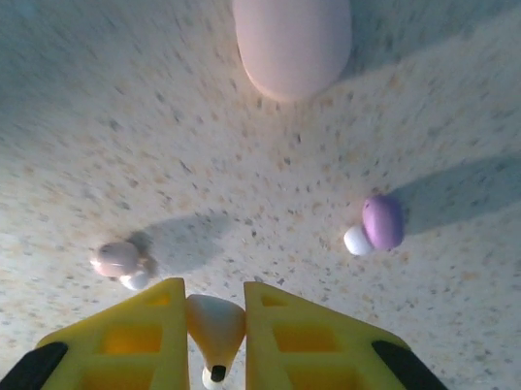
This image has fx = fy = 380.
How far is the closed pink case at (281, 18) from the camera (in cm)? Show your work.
Physical size: about 4.0 cm
Edges: (235, 24), (350, 10)
Apparent size = sqrt((350 - 235)^2 + (24 - 10)^2) = 116 px
Distance from the camera = focal length * physical size / apparent size = 380 * 4.0 / 116 = 13.1 cm
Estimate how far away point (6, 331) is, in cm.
20.0
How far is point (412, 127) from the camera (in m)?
0.15
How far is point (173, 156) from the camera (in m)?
0.17
